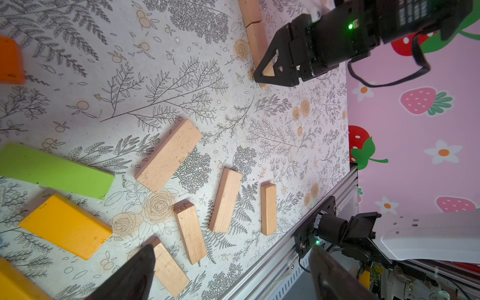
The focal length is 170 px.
How far do the fingertips need to slide left or right to match up with the yellow block seen at (60,222)? Roughly is fine. Reply in plain English.
For the fingers to line up with the yellow block seen at (60,222), the hand should shift 152 millimeters to the left.
How far does the green block seen at (75,176) sit from the gripper fingertips? Roughly is fine. Reply in plain English.
The distance separating the green block seen at (75,176) from the fingertips is 158 millimeters.
How far in front of the end effector tip, along its axis, is the yellow block seen at (60,222)? Roughly is fine. Reply in plain English.
The yellow block seen at (60,222) lies ahead of the gripper tips, along the gripper axis, by 44 millimeters.
